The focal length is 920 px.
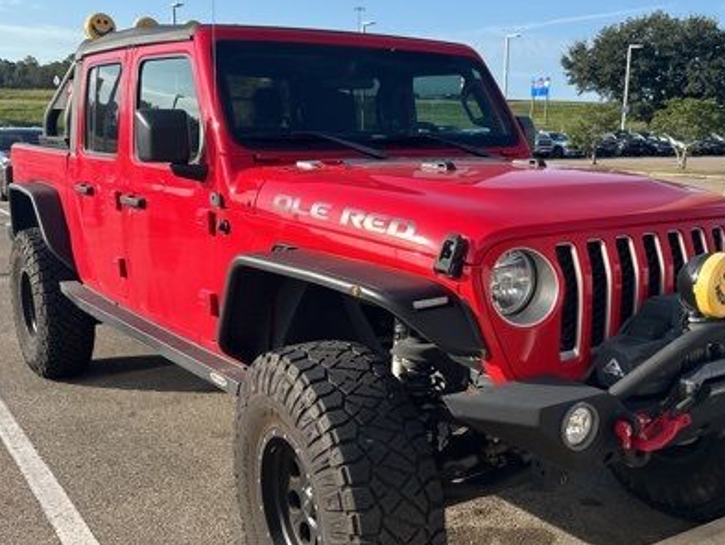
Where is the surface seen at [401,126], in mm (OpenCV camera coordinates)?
(181, -671, 4319)

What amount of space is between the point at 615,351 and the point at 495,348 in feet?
1.24

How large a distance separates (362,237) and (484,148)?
5.29 ft

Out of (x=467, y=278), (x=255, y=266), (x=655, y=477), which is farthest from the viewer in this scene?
(x=655, y=477)

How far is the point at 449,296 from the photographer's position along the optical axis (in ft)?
9.00

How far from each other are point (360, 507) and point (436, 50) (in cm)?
272

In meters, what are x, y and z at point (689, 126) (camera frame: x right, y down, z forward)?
(12.51, -5.57, 35.34)

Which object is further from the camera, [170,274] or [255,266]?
[170,274]

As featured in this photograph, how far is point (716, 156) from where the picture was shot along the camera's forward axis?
53.2 metres

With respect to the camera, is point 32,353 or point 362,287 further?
point 32,353

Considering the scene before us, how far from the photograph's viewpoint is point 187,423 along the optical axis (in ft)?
17.3

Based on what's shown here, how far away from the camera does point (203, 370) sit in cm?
392

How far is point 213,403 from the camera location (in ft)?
18.3

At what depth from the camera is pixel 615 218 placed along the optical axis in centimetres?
296

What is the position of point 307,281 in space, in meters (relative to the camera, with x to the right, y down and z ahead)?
(-0.19, 0.03, 3.19)

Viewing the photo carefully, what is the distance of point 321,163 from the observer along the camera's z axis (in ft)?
12.5

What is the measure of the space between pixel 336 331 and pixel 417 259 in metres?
0.89

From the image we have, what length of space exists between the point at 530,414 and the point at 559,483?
85 cm

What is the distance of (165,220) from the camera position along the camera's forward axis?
431 cm

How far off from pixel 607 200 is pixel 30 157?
179 inches

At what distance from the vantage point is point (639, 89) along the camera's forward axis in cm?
6719

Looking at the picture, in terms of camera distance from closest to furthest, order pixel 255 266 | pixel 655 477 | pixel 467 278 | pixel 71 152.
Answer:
pixel 467 278 → pixel 255 266 → pixel 655 477 → pixel 71 152

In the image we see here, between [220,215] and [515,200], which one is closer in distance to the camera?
[515,200]
